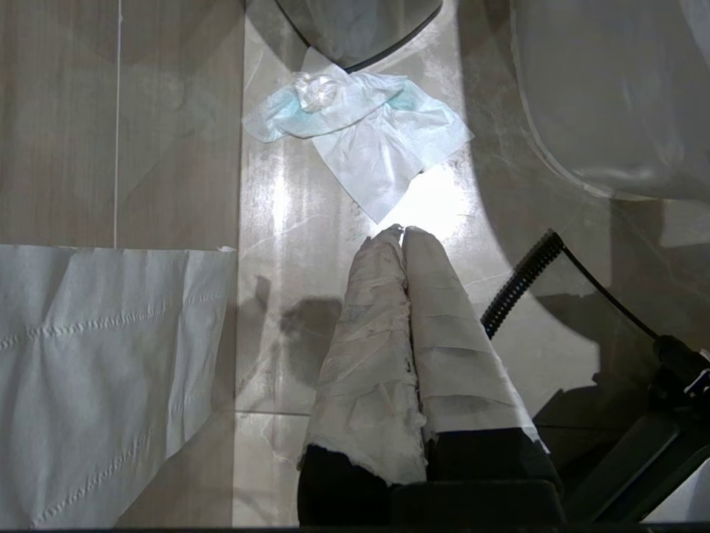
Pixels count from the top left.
### Distance between the crumpled tissue at [359, 126] and the surface at [123, 352] please
Measure in cm.
48.4 cm

### Depth estimate for the crumpled tissue at [359, 126], please. Measure in cm.
59.9 cm

### Would you say the surface at [685, 497] lies more than 80 cm from where the camera is? True or false?
false

### The surface at [638, 364] is less than 28 cm from camera, true? True or false?
false

### Between the surface at [123, 352] and the surface at [597, 317], which is nearer the lens?
the surface at [123, 352]

### Depth-wise, which is further back, the surface at [188, 389] or the surface at [696, 344]?
the surface at [696, 344]

